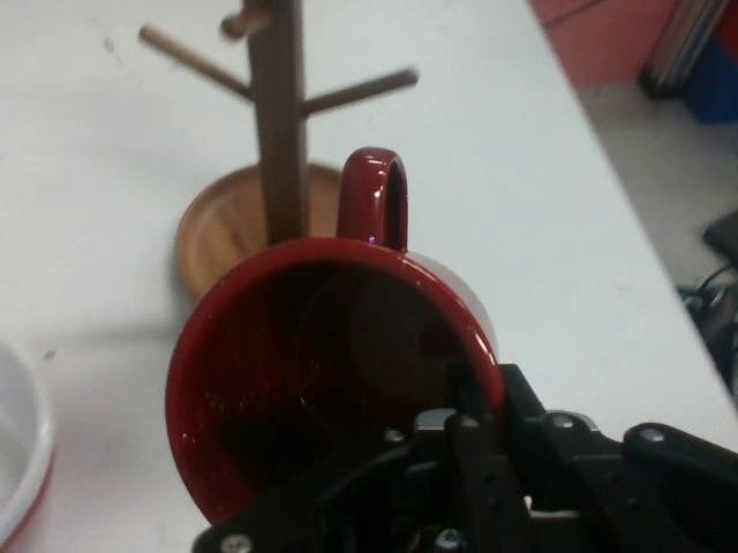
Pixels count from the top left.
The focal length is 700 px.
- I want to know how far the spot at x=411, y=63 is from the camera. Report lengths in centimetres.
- approx. 59 centimetres
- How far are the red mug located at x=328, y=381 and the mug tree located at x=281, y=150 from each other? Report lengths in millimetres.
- approx. 162 millimetres
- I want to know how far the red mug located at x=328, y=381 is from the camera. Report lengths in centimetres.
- approx. 24 centimetres
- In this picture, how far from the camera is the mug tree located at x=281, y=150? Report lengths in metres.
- approx. 0.36 metres
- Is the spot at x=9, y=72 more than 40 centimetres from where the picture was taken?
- yes
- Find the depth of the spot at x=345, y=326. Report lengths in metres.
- approx. 0.23 metres
